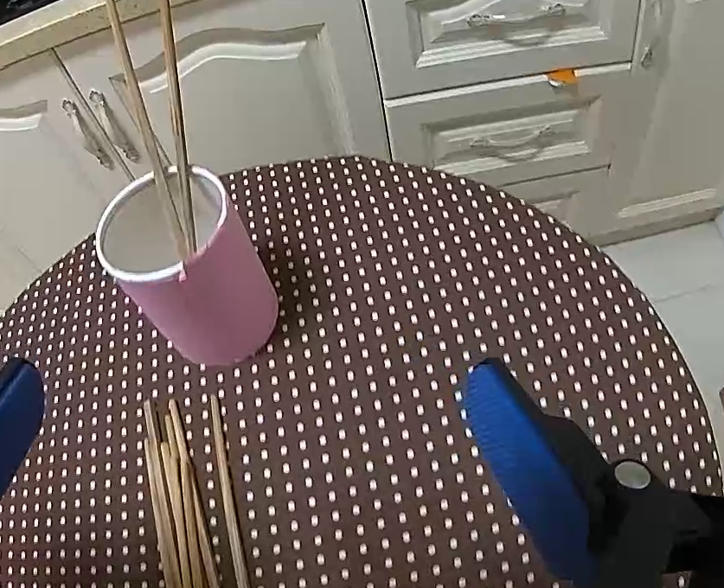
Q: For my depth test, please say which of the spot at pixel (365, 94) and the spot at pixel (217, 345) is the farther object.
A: The spot at pixel (365, 94)
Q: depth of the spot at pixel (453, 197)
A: 39.2 cm
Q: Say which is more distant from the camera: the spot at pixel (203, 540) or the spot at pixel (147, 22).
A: The spot at pixel (147, 22)
